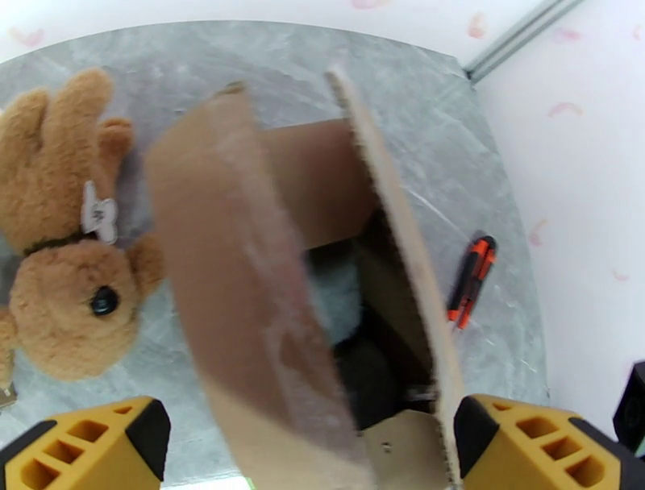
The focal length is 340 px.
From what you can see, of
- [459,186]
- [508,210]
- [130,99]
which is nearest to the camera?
[130,99]

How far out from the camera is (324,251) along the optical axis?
0.35 meters

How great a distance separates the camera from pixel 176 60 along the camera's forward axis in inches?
13.05

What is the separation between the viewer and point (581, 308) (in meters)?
0.45

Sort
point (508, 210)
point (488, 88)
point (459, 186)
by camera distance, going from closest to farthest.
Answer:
point (459, 186) → point (508, 210) → point (488, 88)

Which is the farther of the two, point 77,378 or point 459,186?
point 459,186

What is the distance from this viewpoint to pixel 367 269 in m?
0.35

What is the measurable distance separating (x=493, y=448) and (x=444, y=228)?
37.9 cm

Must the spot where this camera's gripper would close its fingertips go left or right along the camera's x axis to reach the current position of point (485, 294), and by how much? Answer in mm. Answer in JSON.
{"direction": "right", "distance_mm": 232}

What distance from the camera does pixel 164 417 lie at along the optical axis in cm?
8.9

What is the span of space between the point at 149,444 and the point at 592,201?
0.63 meters

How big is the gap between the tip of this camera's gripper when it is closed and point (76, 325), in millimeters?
163

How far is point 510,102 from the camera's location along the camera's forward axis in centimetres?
52.4

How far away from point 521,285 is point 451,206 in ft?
0.60

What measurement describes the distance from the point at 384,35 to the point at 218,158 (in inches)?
18.45

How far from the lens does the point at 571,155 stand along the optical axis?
437 millimetres

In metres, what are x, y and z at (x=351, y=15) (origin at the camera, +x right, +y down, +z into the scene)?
(0.053, -0.352, 0.410)

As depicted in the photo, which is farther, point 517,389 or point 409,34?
point 409,34

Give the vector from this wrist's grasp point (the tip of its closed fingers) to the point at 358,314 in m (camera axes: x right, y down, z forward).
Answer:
(0.042, 0.017, 0.256)

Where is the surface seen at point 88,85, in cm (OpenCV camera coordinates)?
(-16.2, -11.8, 17.5)

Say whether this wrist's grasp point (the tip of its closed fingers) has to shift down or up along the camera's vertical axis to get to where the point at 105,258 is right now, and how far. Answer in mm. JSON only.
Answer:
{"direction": "up", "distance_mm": 44}

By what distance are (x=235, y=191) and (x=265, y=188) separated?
0.56 inches

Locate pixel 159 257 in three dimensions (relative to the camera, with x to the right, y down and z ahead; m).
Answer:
(-0.131, 0.005, 0.262)

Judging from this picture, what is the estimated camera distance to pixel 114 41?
30.5 centimetres

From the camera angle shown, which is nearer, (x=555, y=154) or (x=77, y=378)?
(x=77, y=378)

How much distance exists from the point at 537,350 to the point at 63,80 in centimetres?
79.0

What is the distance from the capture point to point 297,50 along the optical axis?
39.7 centimetres
